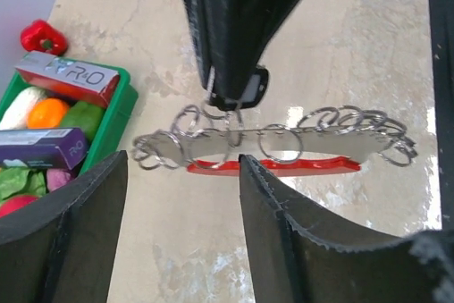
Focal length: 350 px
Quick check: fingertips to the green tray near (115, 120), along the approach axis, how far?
Around 0.255 m

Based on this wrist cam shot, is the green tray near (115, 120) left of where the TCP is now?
Yep

